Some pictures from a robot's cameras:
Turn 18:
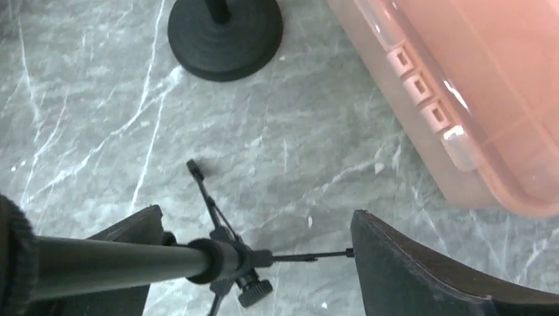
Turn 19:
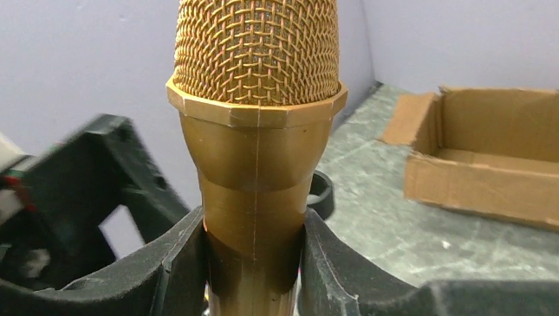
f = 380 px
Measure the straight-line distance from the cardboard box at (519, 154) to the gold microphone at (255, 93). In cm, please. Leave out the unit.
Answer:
65.8
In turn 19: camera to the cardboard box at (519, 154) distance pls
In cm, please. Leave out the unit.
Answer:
61.5
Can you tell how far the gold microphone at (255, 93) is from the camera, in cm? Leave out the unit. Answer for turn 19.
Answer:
8.9
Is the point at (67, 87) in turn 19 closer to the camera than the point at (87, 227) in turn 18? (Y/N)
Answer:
N
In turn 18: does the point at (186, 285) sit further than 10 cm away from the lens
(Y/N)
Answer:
Y
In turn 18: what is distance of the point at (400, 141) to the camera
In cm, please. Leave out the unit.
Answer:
33.0
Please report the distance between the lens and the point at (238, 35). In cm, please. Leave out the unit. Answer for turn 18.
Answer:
34.6
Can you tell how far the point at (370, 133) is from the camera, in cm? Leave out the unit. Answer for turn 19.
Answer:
78.2
